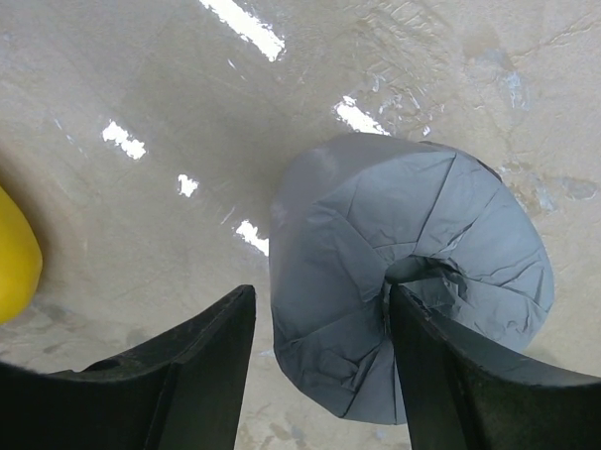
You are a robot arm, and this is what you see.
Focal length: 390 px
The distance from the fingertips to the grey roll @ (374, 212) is four centimetres.
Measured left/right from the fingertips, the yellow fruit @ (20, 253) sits sixteen centimetres to the left.
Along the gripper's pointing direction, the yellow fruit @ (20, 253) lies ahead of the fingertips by five centimetres.
